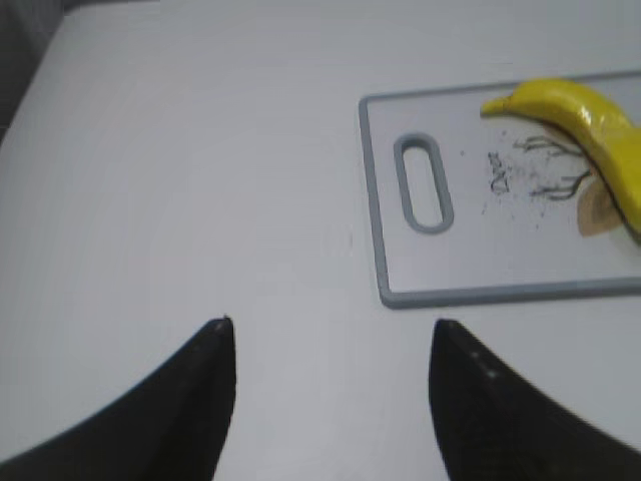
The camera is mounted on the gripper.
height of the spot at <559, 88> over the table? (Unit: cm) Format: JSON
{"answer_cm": 4}
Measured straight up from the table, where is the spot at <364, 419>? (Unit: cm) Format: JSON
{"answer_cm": 0}
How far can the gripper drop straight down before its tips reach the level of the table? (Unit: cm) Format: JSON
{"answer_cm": 22}
